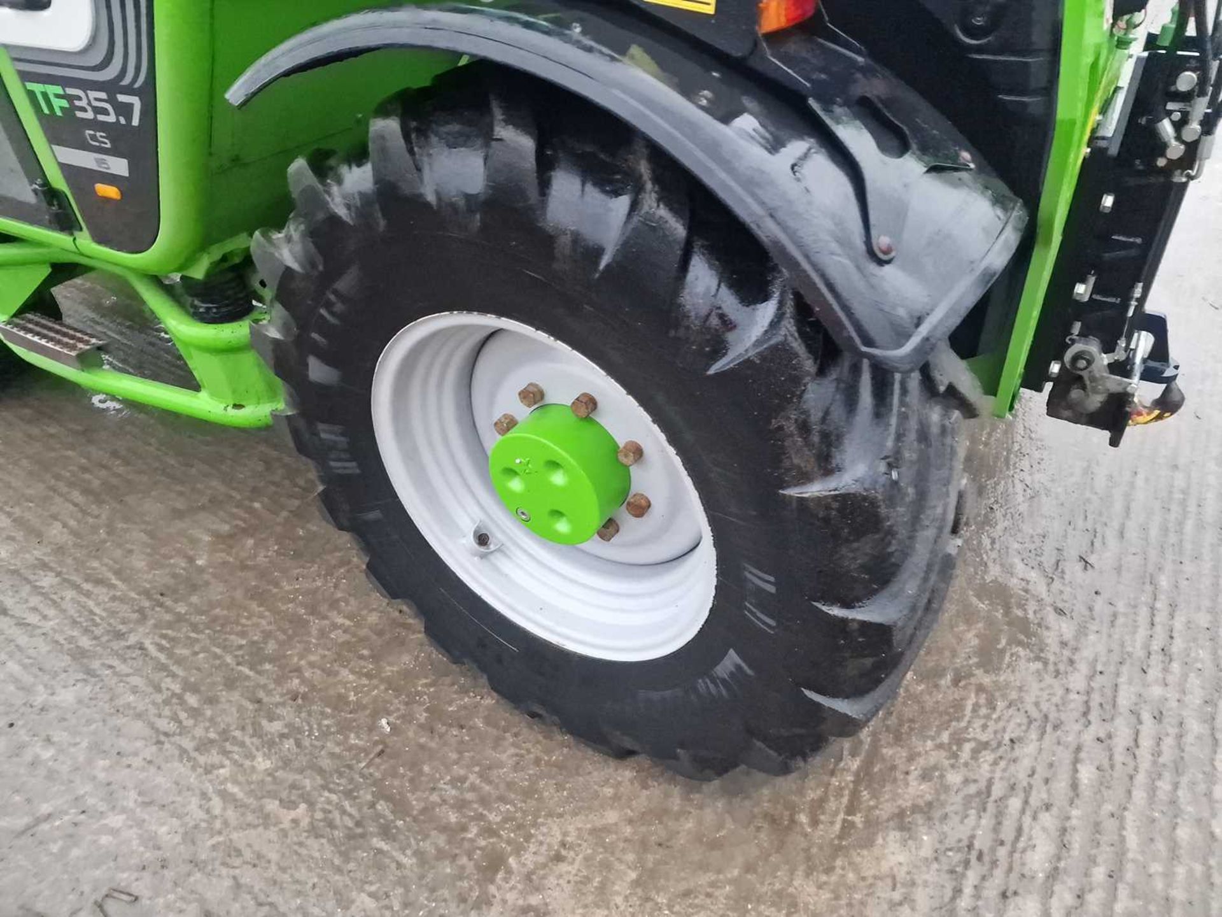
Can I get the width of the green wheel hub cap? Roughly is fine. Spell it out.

twenty-one centimetres

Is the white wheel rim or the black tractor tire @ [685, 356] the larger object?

the black tractor tire

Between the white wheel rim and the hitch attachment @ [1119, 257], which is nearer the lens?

the hitch attachment

